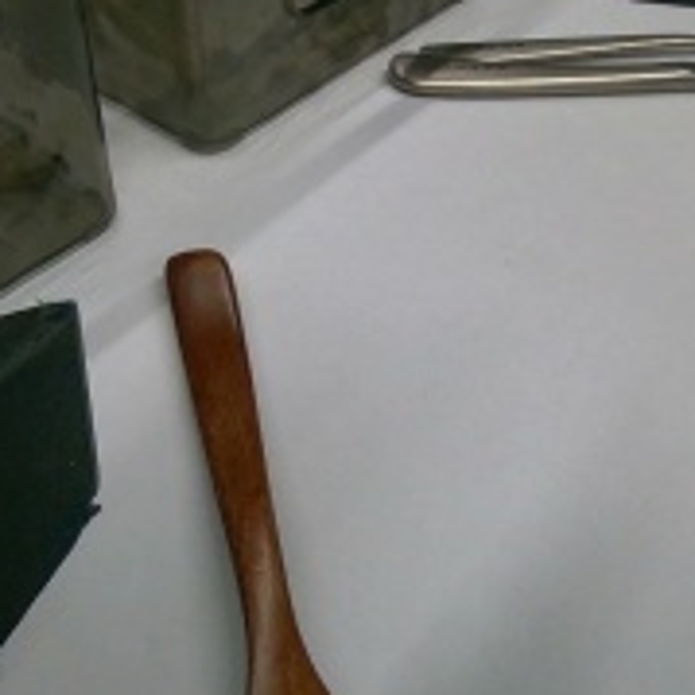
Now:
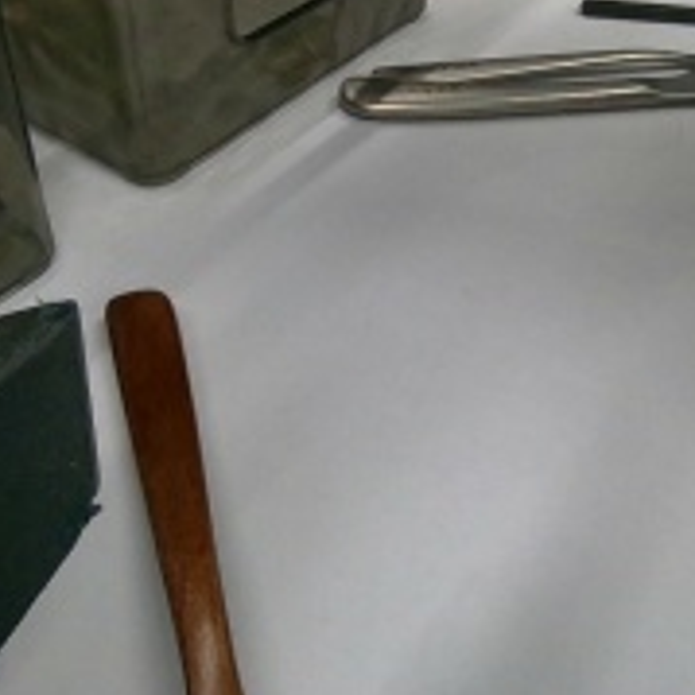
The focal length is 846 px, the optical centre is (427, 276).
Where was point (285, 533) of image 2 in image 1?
[332, 484]
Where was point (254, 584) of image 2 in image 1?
[303, 529]
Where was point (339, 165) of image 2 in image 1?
[388, 138]
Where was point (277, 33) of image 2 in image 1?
[330, 8]
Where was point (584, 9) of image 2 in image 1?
out of view
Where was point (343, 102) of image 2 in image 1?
[393, 78]
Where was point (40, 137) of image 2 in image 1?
[106, 102]
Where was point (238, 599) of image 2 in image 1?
[288, 543]
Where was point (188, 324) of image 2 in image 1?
[243, 283]
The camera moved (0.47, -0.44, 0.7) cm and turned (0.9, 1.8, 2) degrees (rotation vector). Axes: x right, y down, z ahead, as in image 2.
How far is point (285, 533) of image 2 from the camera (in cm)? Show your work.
Same point in image 1: (332, 484)
Lens distortion: small
Without the rotation = (332, 484) rotated by (-0.9, -1.8, -2) degrees = (312, 503)
Parallax in y = 503 - 533 = -30 px
Pixels from centre = 503 - 276 = 227 px
Depth = (focal length * move down - pixels from centre * move ahead) / parallax = (846 * (-0.44) - 227 * 0.7) / (-30) = (-372.24 - 158.9) / (-30) = -531.14 / (-30) = 17.7 cm
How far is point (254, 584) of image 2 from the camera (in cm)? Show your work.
Same point in image 1: (303, 529)
Lens distortion: small
Without the rotation = (303, 529) rotated by (-0.9, -1.8, -2) degrees = (284, 550)
Parallax in y = 550 - 584 = -34 px
Pixels from centre = 550 - 276 = 274 px
Depth = (focal length * move down - pixels from centre * move ahead) / parallax = (846 * (-0.44) - 274 * 0.7) / (-34) = (-372.24 - 191.8) / (-34) = -564.04 / (-34) = 16.6 cm
